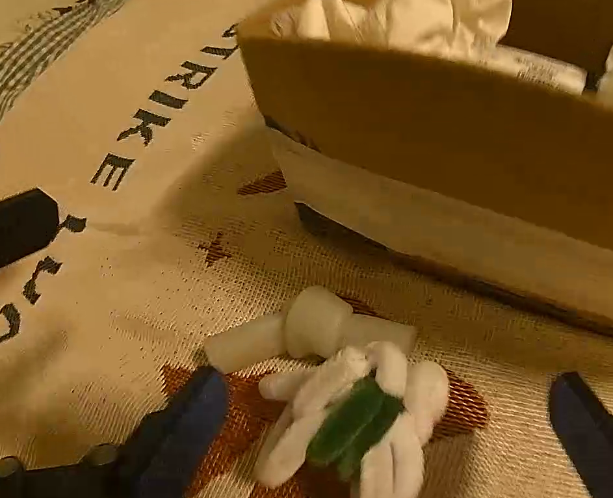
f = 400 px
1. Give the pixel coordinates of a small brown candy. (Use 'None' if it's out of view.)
None
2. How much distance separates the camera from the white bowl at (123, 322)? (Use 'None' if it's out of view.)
None
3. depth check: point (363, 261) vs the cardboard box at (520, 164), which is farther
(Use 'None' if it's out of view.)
Point (363, 261)
